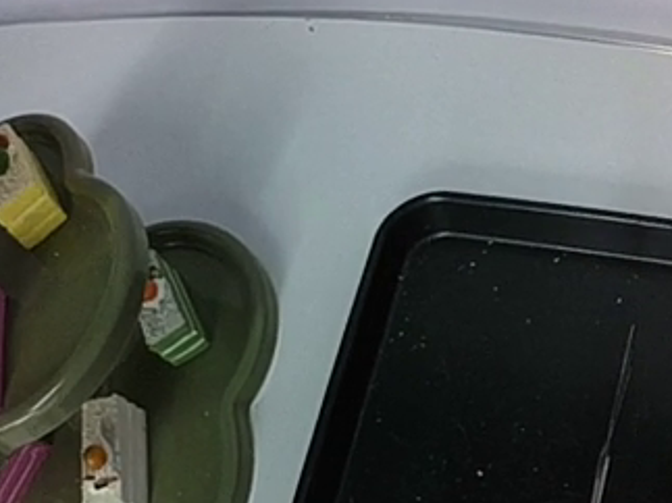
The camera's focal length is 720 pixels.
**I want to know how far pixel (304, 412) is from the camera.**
40.2 centimeters.

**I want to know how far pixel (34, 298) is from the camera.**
32.6 centimeters.

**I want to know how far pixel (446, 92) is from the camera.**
49.4 centimeters.

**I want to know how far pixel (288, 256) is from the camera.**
45.9 centimeters.

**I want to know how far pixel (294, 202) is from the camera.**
48.0 centimeters.

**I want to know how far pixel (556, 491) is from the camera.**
33.7 centimeters.

